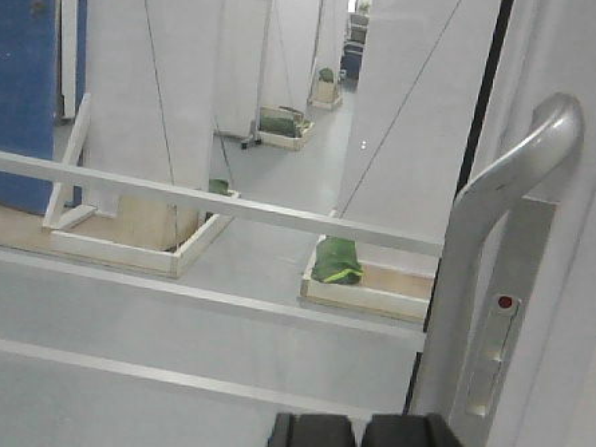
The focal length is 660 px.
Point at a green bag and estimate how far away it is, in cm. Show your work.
Location: (339, 265)
Opposite edges: (314, 258), (359, 262)
Size in pixels = √((359 - 314)² + (262 - 258)²) = 45 px
Actual size ≈ 2.9 cm
Distance from the camera = focal length × actual size / size in pixels = 660 × 2.9 / 45 = 42.5 cm
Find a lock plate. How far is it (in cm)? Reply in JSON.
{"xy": [500, 349], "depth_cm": 42.6}
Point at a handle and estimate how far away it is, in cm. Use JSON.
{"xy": [508, 201], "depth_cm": 35.0}
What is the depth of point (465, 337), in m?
0.379
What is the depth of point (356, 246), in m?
0.424
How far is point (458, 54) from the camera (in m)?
0.400
